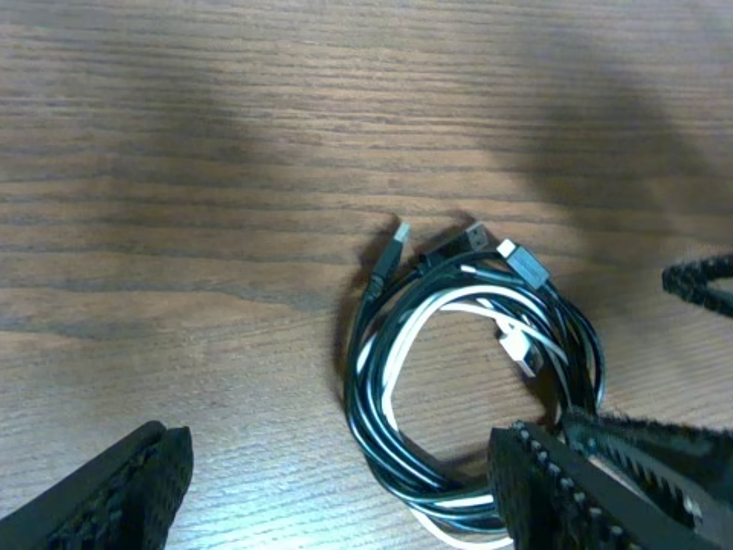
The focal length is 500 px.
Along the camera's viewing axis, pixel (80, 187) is 20.2 centimeters out.
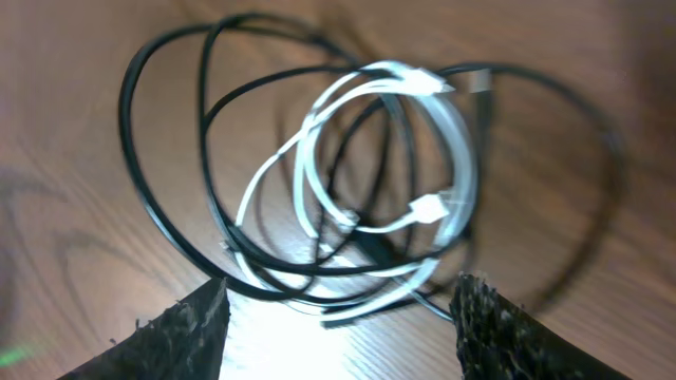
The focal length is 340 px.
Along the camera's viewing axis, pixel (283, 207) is 23.3 centimeters out.
